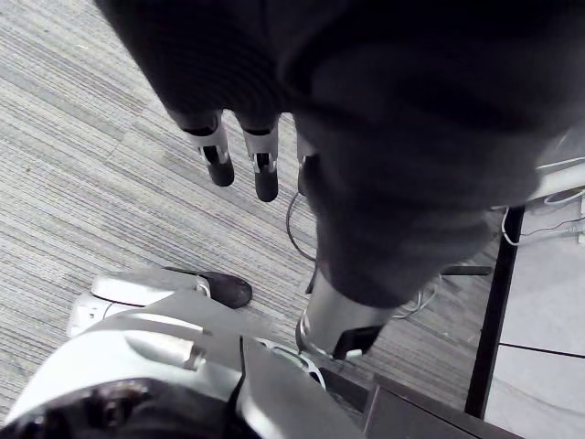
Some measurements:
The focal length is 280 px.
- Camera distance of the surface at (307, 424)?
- Around 80 mm
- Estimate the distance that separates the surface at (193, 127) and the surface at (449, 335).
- Around 803 mm
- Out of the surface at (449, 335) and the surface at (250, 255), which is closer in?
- The surface at (250, 255)
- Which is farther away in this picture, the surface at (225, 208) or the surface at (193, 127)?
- The surface at (225, 208)
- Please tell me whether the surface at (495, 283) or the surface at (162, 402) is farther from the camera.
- The surface at (495, 283)
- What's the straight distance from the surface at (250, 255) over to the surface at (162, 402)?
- Around 523 mm
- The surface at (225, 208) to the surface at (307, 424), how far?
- Around 550 mm
